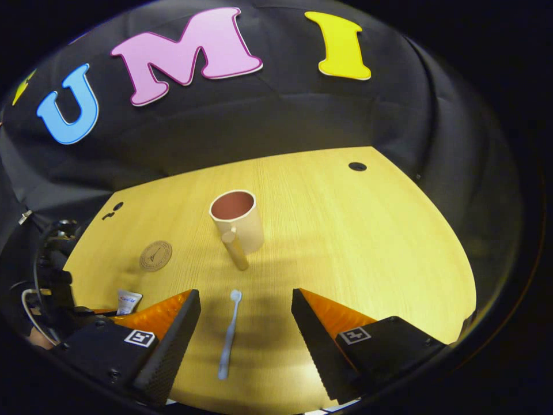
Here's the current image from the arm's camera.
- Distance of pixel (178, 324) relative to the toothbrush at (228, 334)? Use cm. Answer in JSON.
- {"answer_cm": 17.1}
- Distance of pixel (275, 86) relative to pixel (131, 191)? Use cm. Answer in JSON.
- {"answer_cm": 68.1}
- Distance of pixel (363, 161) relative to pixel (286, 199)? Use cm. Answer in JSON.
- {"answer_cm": 29.5}
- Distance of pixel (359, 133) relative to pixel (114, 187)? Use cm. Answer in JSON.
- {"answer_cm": 98.0}
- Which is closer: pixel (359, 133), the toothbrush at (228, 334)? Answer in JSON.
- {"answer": "toothbrush at (228, 334)"}
